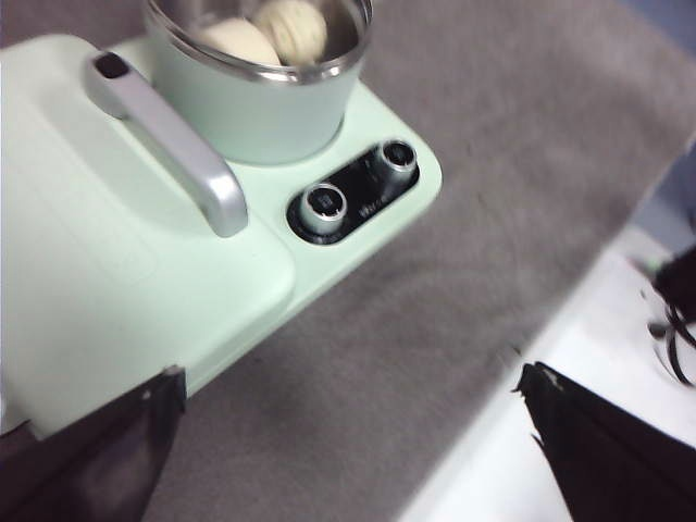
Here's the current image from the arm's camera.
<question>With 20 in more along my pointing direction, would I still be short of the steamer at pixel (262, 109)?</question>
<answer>No.</answer>
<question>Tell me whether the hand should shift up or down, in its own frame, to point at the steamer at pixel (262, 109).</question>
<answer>You'd move up.</answer>
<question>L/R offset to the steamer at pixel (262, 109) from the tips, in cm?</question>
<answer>About 6.3 cm to the left.</answer>
